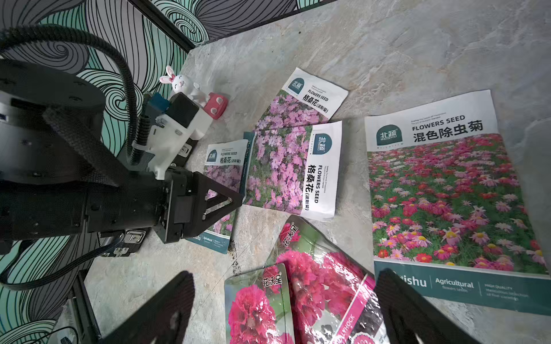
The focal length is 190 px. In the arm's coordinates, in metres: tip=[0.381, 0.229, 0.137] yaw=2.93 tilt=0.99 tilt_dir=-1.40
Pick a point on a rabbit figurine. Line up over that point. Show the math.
Rabbit figurine: pixel (182, 85)
Going straight down, the gripper lands at: (345, 272)
Error right in the picture ≈ -0.260 m
Error up in the picture ≈ 0.309 m
Picture right, in the arm's axes = (cos(yaw), sin(yaw)) = (cos(2.93), sin(2.93)) = (-0.978, 0.210)
Picture up, in the arm's axes = (-sin(yaw), cos(yaw)) = (-0.210, -0.978)
Move = error right * picture right + error up * picture up = -0.260 * (-0.978, 0.210) + 0.309 * (-0.210, -0.978) = (0.189, -0.357) m
New position = tip + move = (0.381, 0.229) + (0.189, -0.357) = (0.570, -0.128) m
Length of the move = sqrt(0.189^2 + (-0.357)^2) = 0.404 m
Lined up to begin with (within 0.02 m)? 0.404 >= 0.02, so no
